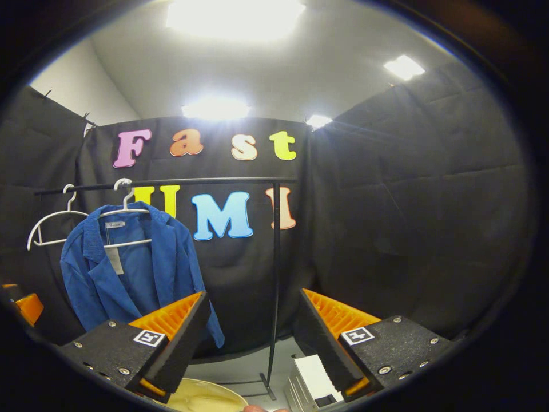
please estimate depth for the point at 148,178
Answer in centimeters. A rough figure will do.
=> It's about 105cm away.
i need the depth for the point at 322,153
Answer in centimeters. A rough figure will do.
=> 131cm.
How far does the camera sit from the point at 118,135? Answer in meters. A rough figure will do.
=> Estimated at 0.93m.
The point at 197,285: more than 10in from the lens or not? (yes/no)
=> yes
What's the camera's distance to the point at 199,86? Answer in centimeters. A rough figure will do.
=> Around 215cm.
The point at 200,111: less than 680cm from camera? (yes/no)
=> yes
